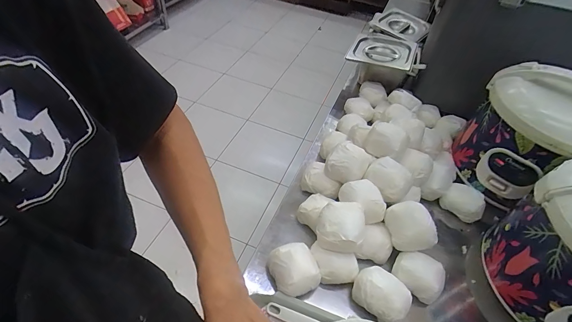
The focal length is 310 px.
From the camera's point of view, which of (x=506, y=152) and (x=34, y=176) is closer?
(x=34, y=176)

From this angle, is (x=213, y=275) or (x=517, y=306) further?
(x=517, y=306)

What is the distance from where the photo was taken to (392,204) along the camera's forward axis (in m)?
0.580

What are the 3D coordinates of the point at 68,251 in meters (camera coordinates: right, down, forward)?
(-0.148, 0.062, 0.213)

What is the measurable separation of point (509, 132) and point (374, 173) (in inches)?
9.51

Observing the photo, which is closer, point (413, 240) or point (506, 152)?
point (413, 240)

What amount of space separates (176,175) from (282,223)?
0.931ft

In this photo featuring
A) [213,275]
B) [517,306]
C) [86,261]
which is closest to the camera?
[86,261]

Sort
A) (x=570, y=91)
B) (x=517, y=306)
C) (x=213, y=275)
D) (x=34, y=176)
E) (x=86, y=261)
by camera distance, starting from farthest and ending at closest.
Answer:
(x=570, y=91), (x=517, y=306), (x=213, y=275), (x=86, y=261), (x=34, y=176)

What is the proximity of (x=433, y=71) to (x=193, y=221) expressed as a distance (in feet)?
2.330

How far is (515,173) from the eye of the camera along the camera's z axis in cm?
57.9

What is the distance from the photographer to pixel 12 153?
170mm

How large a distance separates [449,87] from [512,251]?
0.476m

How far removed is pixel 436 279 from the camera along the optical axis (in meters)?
0.500

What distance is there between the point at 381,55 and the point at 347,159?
16.54 inches

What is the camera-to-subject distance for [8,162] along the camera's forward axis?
170mm

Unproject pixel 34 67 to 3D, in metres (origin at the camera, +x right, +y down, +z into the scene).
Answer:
(-0.145, -0.054, 0.179)

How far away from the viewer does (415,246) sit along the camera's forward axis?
0.528 m

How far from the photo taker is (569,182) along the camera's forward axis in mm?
422

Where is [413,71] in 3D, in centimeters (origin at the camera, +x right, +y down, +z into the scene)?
(33.1, -23.2, 80.6)

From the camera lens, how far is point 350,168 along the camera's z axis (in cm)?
60.9

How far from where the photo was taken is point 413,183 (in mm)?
628

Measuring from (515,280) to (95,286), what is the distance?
1.817ft
